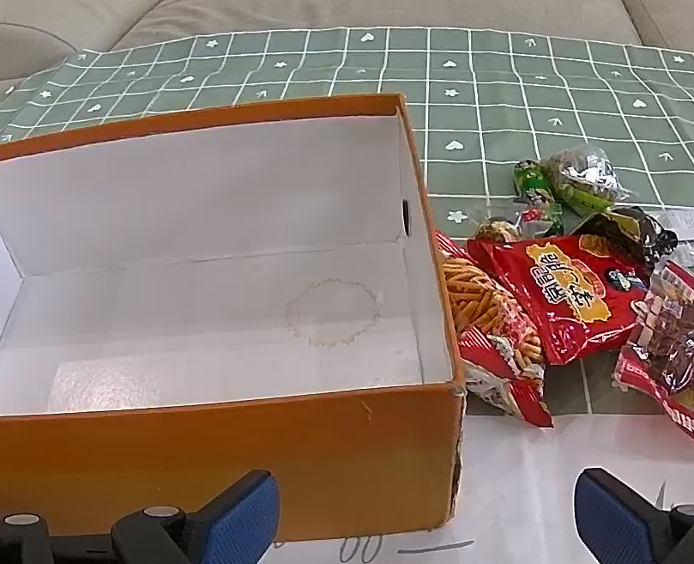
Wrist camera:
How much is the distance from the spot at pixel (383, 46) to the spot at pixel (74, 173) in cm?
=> 42.2 cm
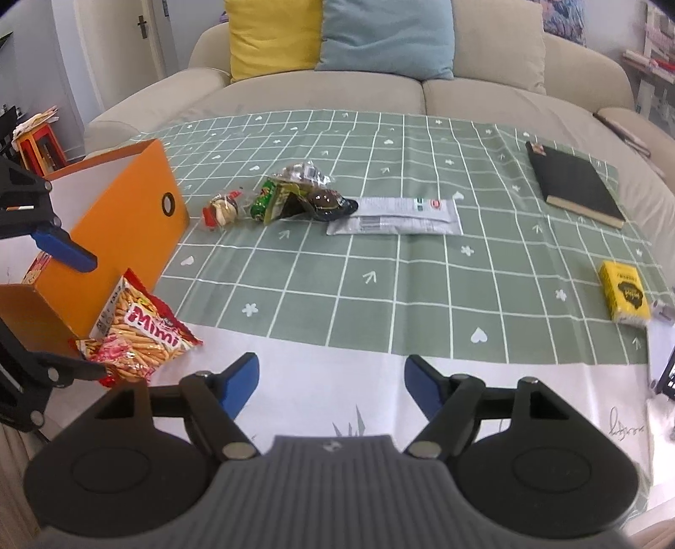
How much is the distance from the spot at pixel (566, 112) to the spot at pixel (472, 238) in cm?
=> 76.5 cm
